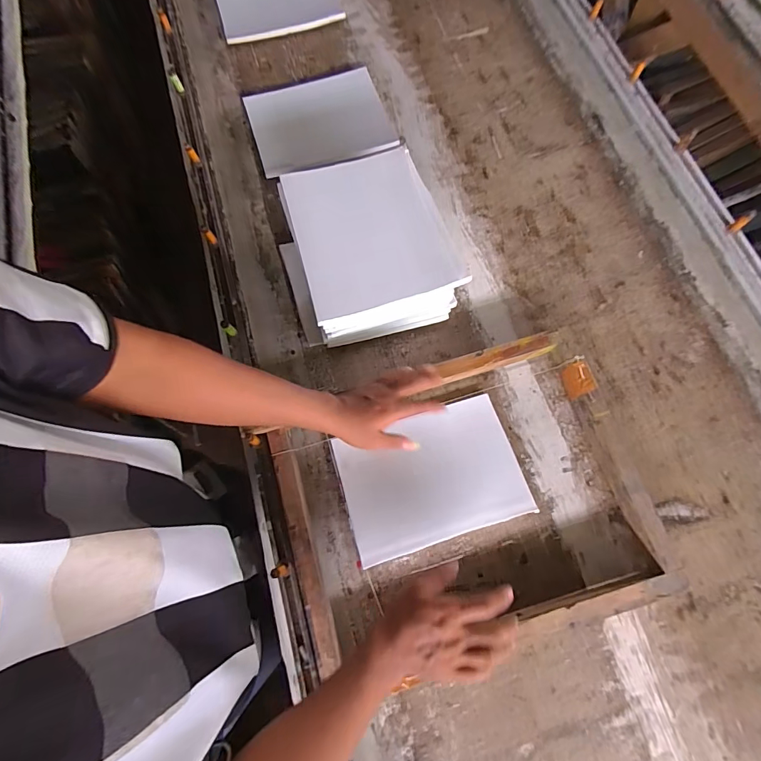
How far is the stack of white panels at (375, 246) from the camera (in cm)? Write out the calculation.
Edge pixels: (353, 160), (403, 331)
Real span ≈ 30.4 cm
Span in the image = sqrt((403 - 353)^2 + (331 - 160)^2) = 178 px
Focal length ≈ 410 px
Depth = focal length * real span / span in the image = 410 * 30.4 / 178 = 70.0 cm
